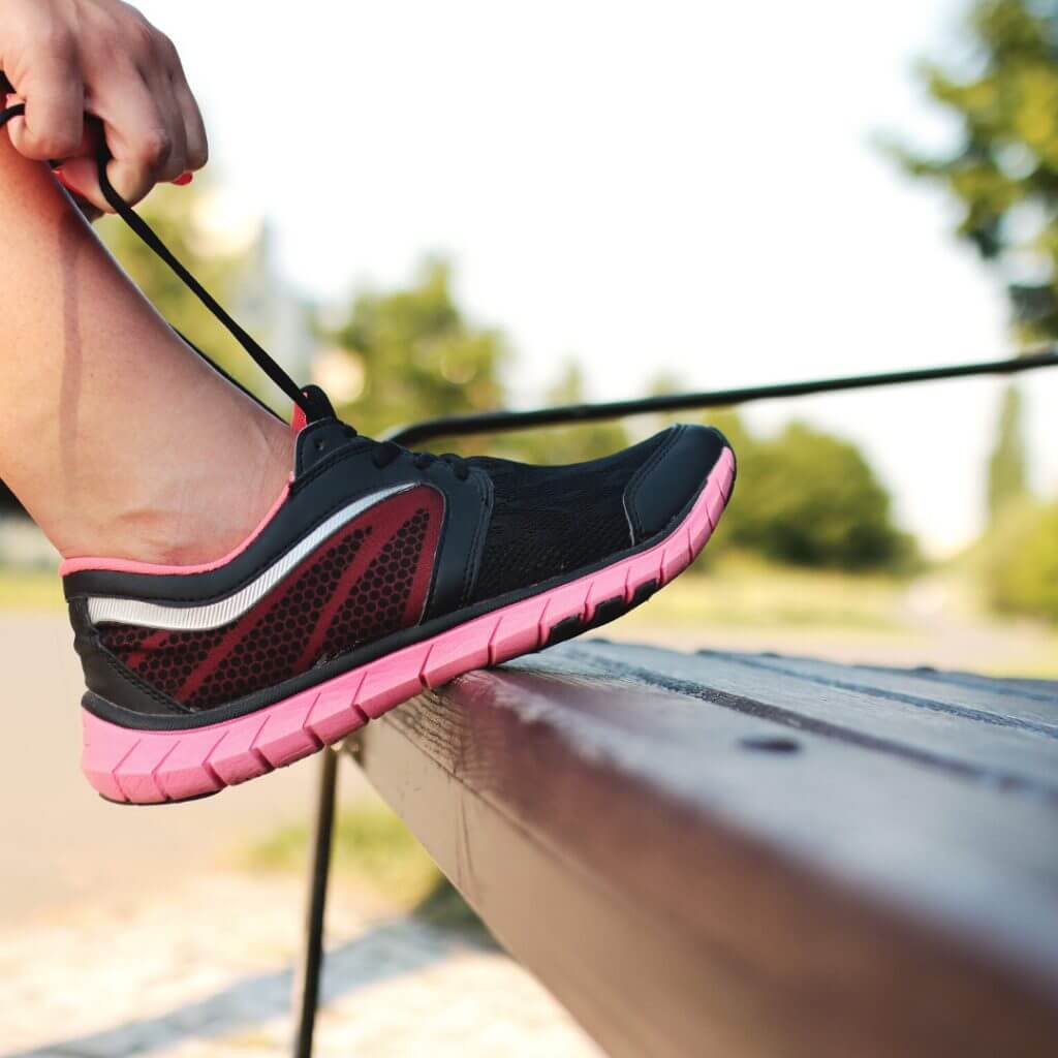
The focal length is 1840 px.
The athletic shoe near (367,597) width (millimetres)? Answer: 112 millimetres
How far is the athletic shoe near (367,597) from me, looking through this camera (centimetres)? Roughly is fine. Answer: 71 centimetres
